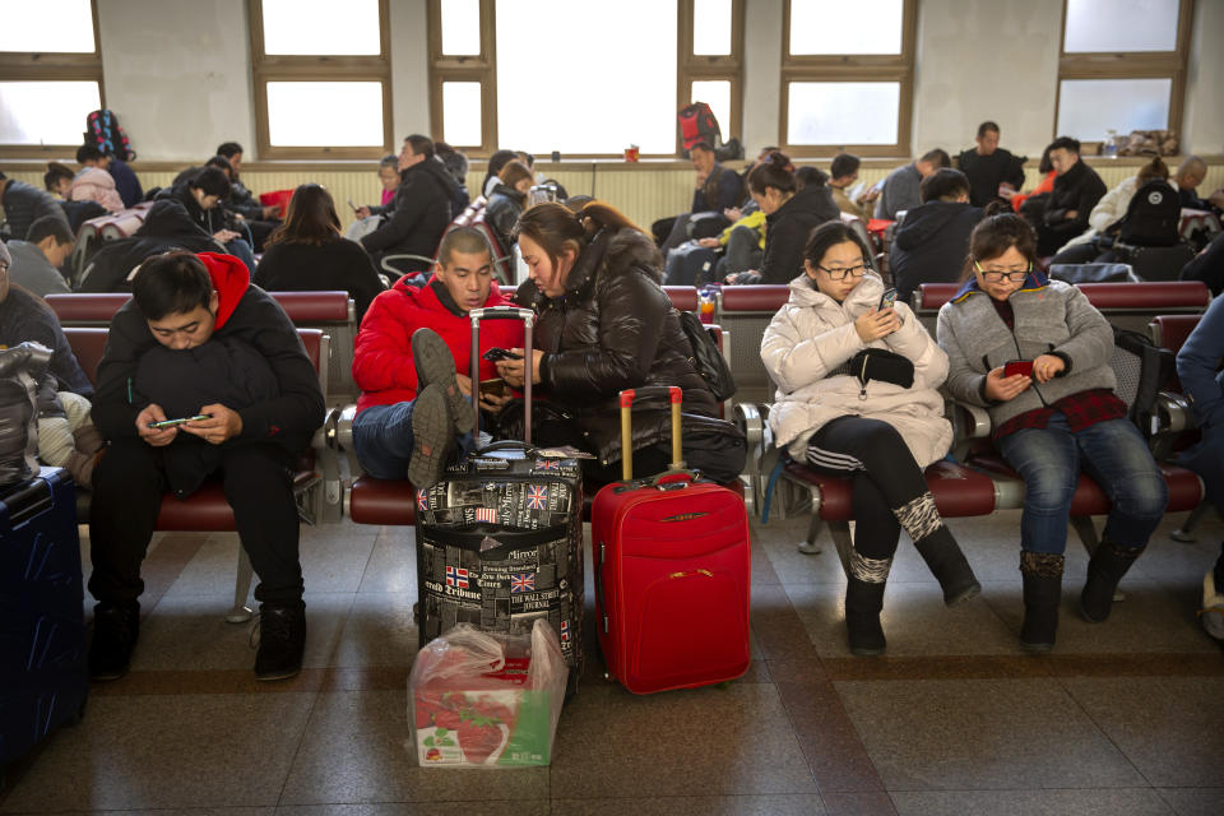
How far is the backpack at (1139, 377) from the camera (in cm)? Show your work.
Opposite edges: (1149, 338), (1145, 439)
Real size ~ 29.1 cm
Size in the image = sqrt((1149 - 1145)**2 + (439 - 338)**2) = 101 px
Focal length ~ 1010 px
Depth = focal length * real size / size in the image = 1010 * 29.1 / 101 = 291.0 cm
